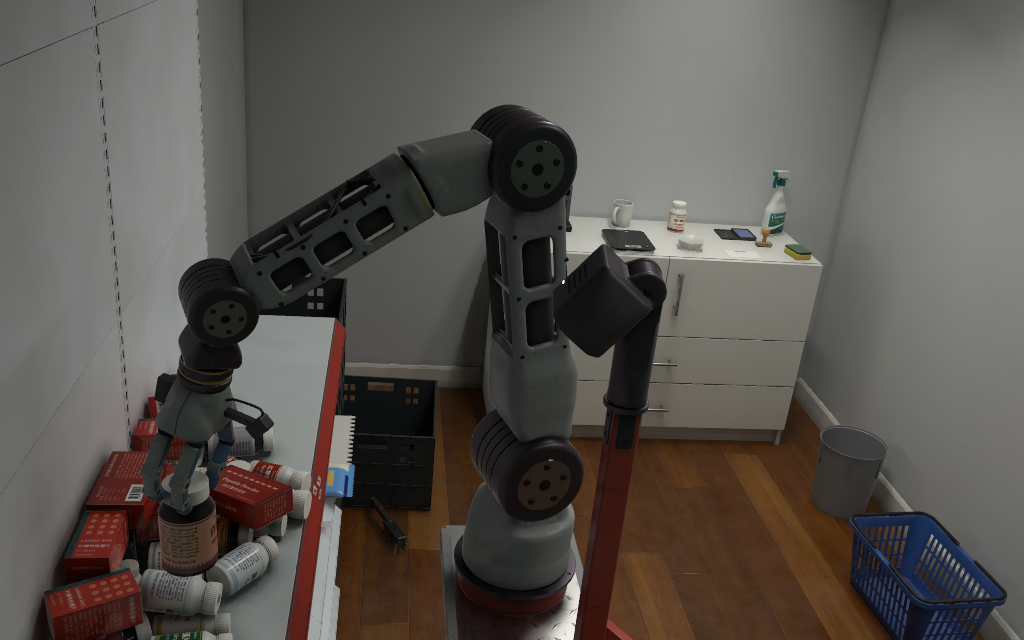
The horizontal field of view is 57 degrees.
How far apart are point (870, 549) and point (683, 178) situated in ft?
5.367

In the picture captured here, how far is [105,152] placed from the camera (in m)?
1.397

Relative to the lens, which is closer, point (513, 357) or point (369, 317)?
point (513, 357)

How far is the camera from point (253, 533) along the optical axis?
1.516 meters

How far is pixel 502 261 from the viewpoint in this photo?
1146mm

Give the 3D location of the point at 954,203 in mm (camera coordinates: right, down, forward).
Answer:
(1491, -393, 3169)

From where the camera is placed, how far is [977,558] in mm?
2975

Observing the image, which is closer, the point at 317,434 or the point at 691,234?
the point at 317,434

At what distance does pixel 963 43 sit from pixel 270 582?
287.4 cm

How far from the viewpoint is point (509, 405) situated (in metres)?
1.194

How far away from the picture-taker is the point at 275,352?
7.042 ft

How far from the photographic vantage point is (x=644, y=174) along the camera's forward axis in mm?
3806

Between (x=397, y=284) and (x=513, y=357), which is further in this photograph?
(x=397, y=284)

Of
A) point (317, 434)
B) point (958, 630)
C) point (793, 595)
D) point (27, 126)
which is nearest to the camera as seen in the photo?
point (27, 126)

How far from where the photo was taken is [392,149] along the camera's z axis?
11.987 feet

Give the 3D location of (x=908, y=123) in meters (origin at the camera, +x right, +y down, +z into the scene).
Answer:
(1.463, -0.725, 3.470)

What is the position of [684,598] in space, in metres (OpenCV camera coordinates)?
(0.541, 0.873, 2.948)

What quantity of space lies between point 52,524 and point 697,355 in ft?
9.067

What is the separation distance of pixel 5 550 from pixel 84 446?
289 mm

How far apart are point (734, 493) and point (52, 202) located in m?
2.847

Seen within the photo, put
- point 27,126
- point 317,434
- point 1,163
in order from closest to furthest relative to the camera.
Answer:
point 1,163, point 27,126, point 317,434

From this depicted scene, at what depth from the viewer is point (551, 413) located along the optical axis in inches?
47.61

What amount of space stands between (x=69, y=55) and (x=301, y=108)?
238.1cm
